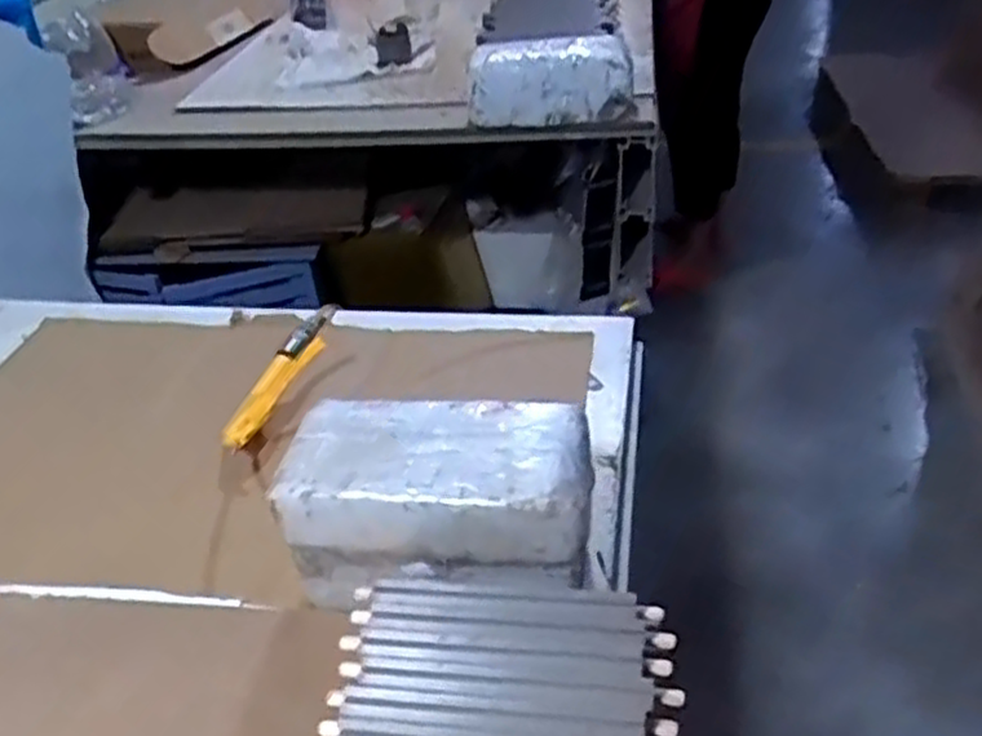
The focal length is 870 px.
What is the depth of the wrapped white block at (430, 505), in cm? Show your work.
Edge pixels: (269, 501), (590, 505)
Actual size: about 22.6 cm
Size in pixels = sqrt((590 - 269)^2 + (505 - 501)^2) = 321 px
Distance from the camera = focal length * actual size / size in pixels = 870 * 22.6 / 321 = 61.3 cm
